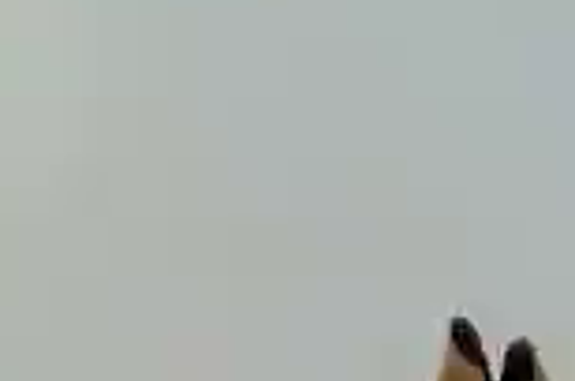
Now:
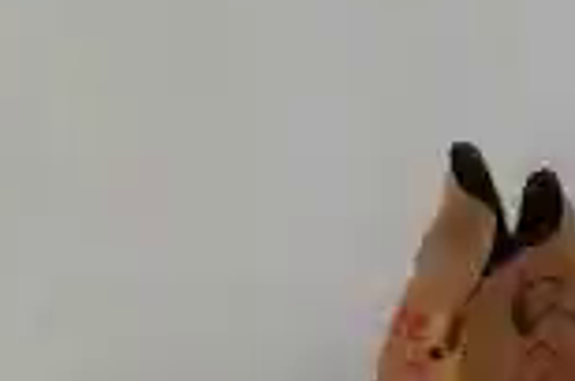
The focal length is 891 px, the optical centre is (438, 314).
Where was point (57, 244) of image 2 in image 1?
out of view
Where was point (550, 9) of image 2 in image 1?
[532, 238]
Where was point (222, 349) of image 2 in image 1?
out of view
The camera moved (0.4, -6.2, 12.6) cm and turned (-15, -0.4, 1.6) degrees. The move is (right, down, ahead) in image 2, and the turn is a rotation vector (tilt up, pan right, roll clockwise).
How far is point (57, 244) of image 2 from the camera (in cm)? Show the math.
In image 1: out of view, so can't triangulate
Depth ~ 77.3 cm
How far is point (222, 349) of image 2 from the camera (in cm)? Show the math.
In image 1: out of view, so can't triangulate
Depth ~ 76.4 cm
